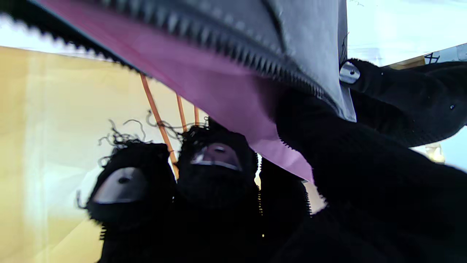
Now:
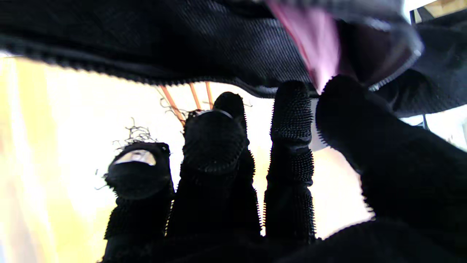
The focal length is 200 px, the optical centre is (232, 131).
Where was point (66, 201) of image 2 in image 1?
[16, 208]
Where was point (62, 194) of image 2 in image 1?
[14, 199]
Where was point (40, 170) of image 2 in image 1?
out of view
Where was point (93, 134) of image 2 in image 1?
[66, 137]
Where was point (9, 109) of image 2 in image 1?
out of view
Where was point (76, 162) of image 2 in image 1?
[40, 164]
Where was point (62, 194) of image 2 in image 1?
[13, 199]
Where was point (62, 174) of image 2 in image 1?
[19, 176]
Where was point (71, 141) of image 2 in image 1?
[39, 141]
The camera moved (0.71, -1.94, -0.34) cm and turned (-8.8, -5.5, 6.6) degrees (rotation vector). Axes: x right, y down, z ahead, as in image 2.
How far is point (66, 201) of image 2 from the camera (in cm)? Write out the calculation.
Match in image 1: (16, 208)
Lens distortion: too large to triangulate
Depth by eye ≈ 34.4 cm
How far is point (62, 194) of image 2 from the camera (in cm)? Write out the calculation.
Match in image 1: (13, 199)
Lens distortion: too large to triangulate
Depth by eye ≈ 34.2 cm
